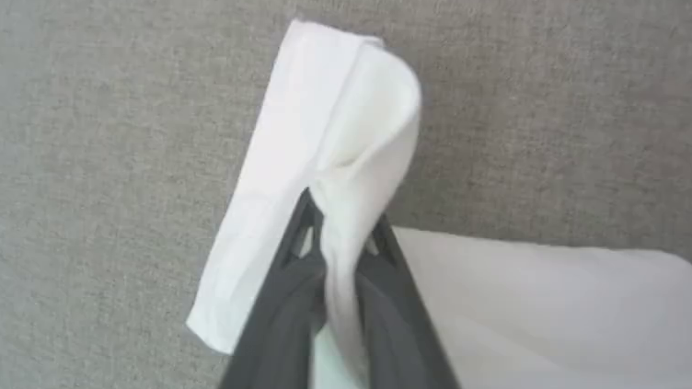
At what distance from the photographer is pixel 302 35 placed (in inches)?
5.19

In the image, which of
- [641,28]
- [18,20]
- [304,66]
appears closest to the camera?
[641,28]

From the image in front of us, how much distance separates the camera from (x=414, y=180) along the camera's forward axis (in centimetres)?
12.6

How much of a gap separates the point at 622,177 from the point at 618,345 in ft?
0.132

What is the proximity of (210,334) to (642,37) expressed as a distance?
0.499 feet

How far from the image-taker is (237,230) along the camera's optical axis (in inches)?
5.68

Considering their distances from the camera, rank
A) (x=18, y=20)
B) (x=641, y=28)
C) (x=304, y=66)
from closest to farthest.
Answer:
(x=641, y=28), (x=304, y=66), (x=18, y=20)

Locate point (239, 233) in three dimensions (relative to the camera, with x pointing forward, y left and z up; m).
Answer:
(0.144, 0.033, -0.012)

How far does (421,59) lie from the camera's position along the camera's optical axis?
4.89 inches

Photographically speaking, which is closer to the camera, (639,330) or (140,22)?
(639,330)

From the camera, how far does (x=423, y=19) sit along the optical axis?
12.4 cm

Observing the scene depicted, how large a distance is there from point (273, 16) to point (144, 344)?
0.123 metres

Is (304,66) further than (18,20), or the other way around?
(18,20)

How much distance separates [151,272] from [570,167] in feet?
0.453

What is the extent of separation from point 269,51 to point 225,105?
0.075 feet

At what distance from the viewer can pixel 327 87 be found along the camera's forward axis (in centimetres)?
12.9

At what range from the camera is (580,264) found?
0.368 ft

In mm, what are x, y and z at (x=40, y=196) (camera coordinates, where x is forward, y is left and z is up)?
(174, 117, -1)

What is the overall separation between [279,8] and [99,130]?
0.266 feet

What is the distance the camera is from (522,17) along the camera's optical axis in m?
0.115

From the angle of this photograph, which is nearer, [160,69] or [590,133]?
[590,133]

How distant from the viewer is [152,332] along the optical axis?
0.166 m

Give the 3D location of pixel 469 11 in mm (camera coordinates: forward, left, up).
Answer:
(120, -35, 51)
